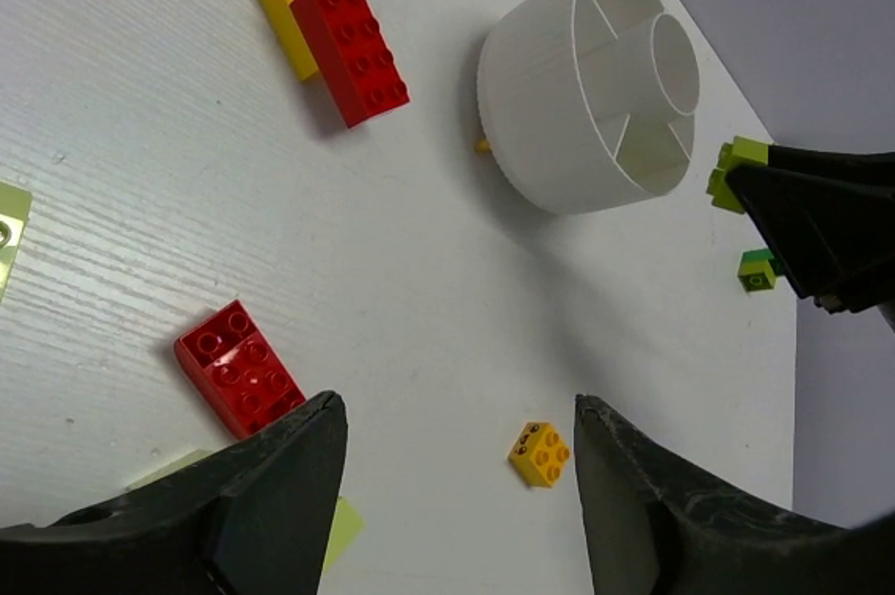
To grasp the small orange-yellow lego at pixel (539, 454), what opening width is needed in mm? Looks like 37 mm.
hey which is further back, the small orange-yellow lego at pixel (539, 454) or the red lego at pixel (333, 16) The small orange-yellow lego, it's more distant.
Between the red lego at pixel (333, 16) and the small orange-yellow lego at pixel (539, 454), how far is it in mm? Close to 278 mm.
